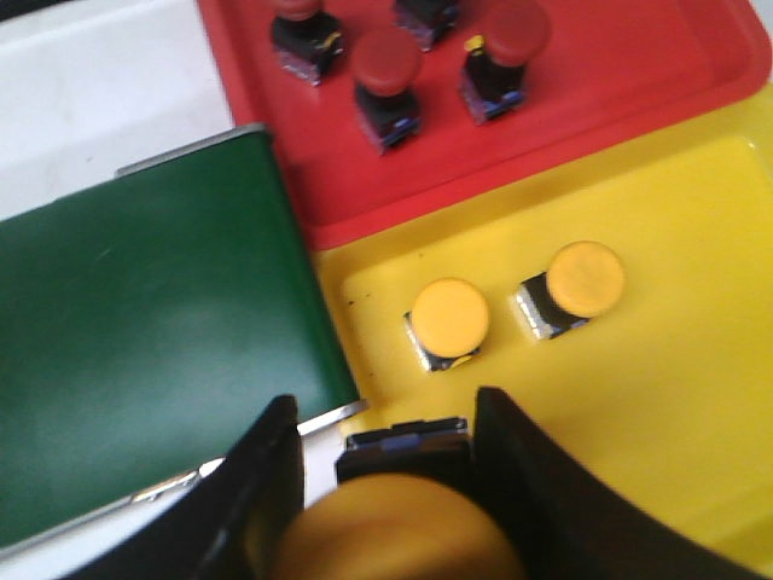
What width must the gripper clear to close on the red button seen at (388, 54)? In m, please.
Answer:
Roughly 0.036 m
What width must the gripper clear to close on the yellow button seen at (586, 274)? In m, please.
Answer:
Roughly 0.035 m
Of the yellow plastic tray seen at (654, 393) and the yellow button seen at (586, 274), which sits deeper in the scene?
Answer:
The yellow plastic tray
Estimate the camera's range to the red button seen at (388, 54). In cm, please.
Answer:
Roughly 31.7 cm
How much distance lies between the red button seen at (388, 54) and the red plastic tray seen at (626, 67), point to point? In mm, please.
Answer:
Roughly 182 mm
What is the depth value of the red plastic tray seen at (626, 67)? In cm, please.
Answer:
Roughly 40.1 cm
